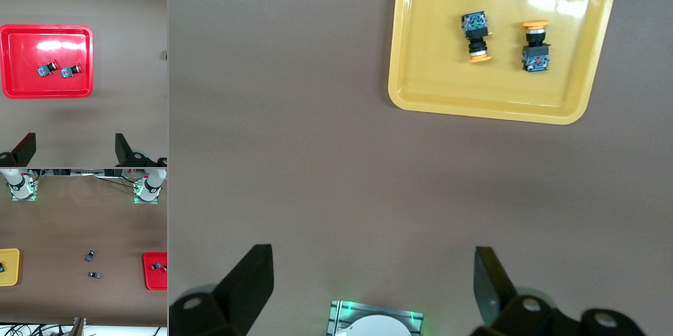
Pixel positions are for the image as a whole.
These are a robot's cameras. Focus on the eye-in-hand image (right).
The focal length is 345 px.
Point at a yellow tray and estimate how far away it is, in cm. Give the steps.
Position in the image: (441, 3)
Edge pixels: (393, 19), (602, 41)
Size in the image = √((602 - 393)² + (41 - 19)²) = 210 px
Physical size ≈ 33.3 cm
Depth = focal length · physical size / size in the image = 345 · 33.3 / 210 = 54.7 cm
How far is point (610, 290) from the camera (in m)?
0.694
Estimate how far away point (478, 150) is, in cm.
61.5
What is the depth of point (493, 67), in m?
0.579
